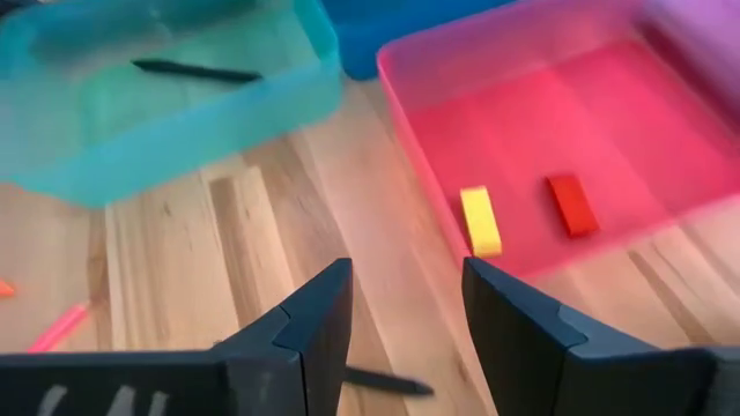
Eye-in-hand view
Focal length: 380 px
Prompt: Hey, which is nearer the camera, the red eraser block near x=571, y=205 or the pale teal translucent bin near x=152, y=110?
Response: Should be the red eraser block.

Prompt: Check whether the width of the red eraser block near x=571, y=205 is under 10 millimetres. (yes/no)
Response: no

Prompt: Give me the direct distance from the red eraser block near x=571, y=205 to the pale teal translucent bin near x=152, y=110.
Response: ~37.4 centimetres

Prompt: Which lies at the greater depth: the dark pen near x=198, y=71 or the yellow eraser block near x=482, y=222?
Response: Looks like the dark pen.

